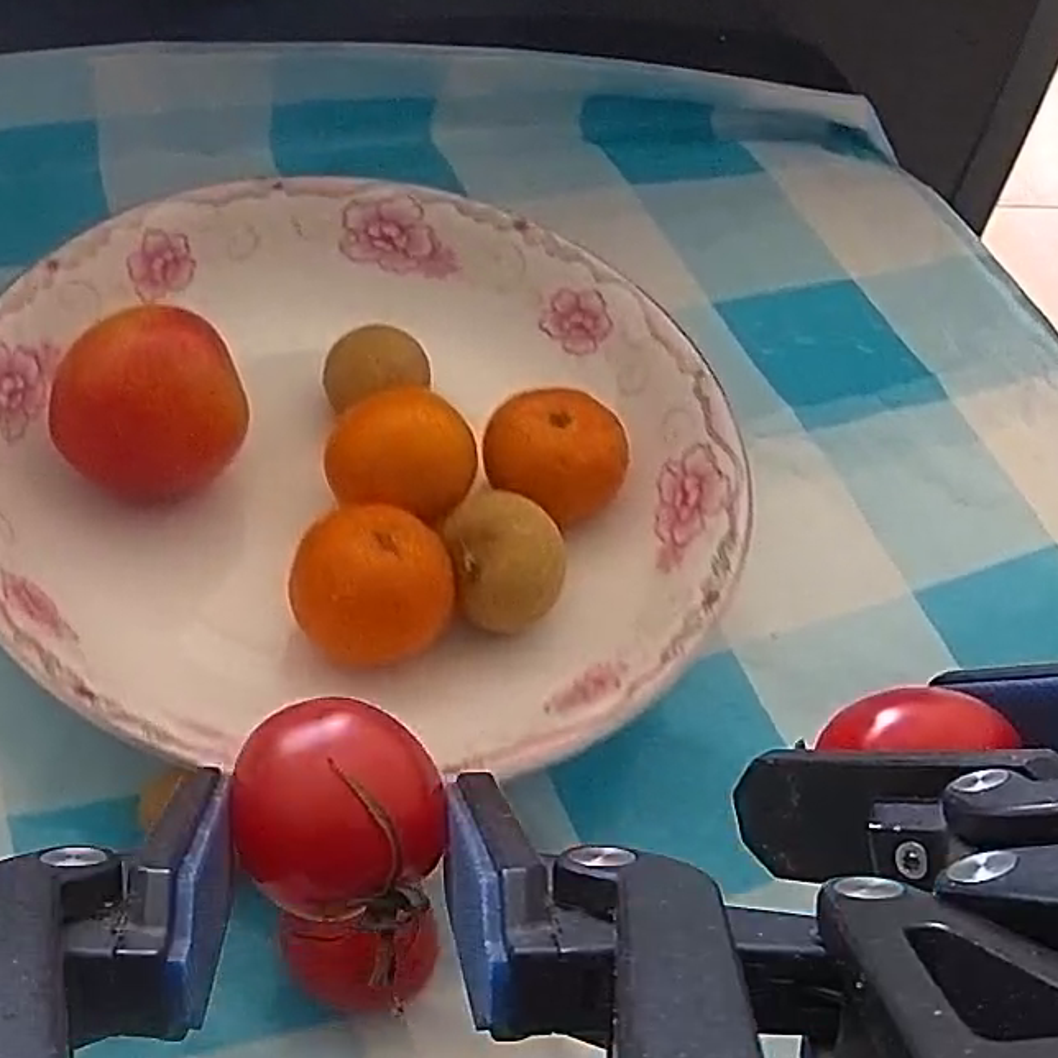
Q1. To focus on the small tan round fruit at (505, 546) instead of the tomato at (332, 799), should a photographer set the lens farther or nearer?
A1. Farther.

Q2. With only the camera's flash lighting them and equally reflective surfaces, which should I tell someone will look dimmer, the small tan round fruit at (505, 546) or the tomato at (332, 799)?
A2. The small tan round fruit.

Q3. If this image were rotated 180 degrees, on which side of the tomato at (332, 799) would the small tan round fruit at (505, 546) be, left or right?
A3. Left.

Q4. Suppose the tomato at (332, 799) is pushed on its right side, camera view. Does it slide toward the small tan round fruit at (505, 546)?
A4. No.

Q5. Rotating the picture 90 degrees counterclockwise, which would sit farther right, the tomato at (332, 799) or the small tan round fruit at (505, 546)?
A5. The tomato.

